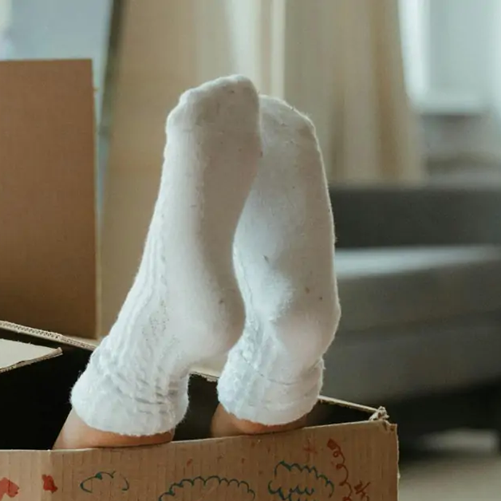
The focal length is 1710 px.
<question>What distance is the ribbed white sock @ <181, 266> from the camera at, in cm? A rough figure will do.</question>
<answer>108 cm.</answer>
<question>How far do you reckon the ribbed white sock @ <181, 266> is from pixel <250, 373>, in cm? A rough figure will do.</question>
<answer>12 cm.</answer>
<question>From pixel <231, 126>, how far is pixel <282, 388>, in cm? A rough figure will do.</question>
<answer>18 cm.</answer>
